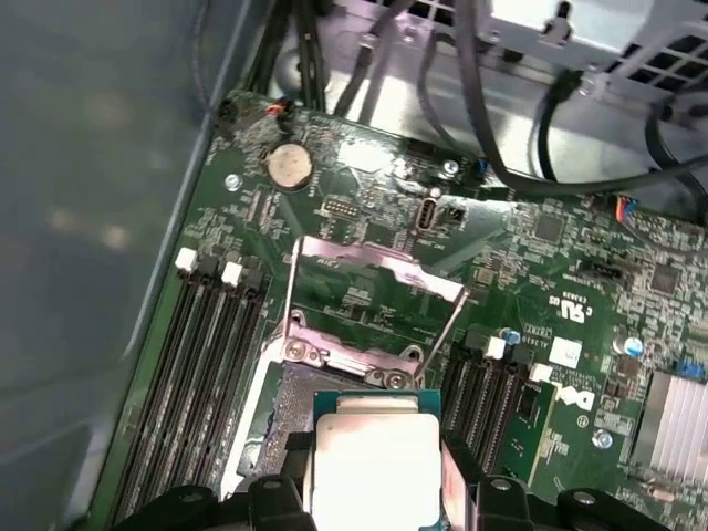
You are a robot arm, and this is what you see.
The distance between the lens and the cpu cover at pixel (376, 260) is 8 inches.
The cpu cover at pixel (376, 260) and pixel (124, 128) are 4 inches apart.
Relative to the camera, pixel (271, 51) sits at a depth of 9 inches.
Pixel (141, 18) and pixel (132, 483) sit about 7 inches from each other.
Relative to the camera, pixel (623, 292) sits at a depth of 8 inches.
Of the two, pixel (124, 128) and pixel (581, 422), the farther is pixel (581, 422).
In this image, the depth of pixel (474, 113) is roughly 6 inches.
